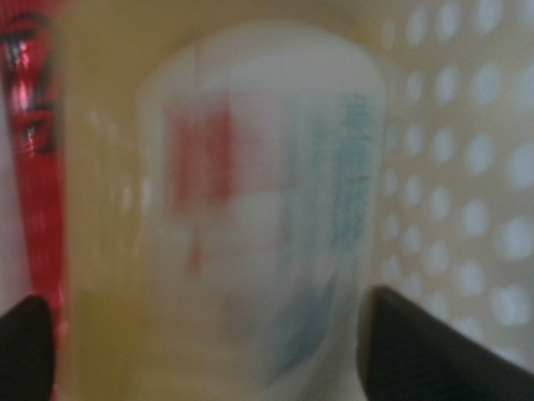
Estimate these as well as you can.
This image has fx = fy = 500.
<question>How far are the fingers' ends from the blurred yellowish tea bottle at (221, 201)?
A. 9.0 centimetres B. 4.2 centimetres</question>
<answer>A</answer>
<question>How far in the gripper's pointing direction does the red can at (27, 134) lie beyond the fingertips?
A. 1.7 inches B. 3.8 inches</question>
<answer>B</answer>
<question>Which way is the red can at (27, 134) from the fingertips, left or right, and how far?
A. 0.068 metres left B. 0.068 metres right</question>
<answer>A</answer>
